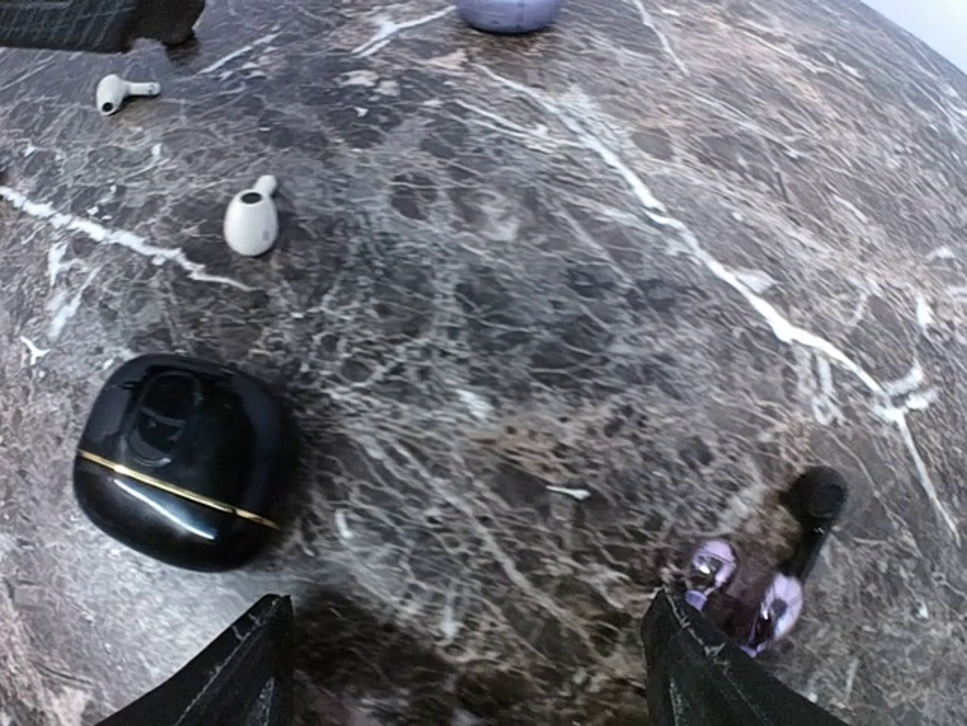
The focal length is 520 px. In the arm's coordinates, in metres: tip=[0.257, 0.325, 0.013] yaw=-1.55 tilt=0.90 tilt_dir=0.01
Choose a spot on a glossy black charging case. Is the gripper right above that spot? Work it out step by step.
Glossy black charging case: pixel (186, 452)
Where the gripper would land: (470, 626)
Error right in the picture ≈ -0.055 m
Error up in the picture ≈ 0.029 m
Picture right, in the arm's axes = (cos(yaw), sin(yaw)) = (cos(-1.55), sin(-1.55)) = (0.021, -1.000)
Picture up, in the arm's axes = (-sin(yaw), cos(yaw)) = (1.000, 0.021)
Move = error right · picture right + error up · picture up = -0.055 · (0.021, -1.000) + 0.029 · (1.000, 0.021) = (0.028, 0.056) m
New position = tip + move = (0.257, 0.325) + (0.028, 0.056) = (0.285, 0.381) m
Length of the move = √(0.028² + 0.056²) = 0.063 m
Lined up (within 0.02 m)? 0.063 ≥ 0.02, so no
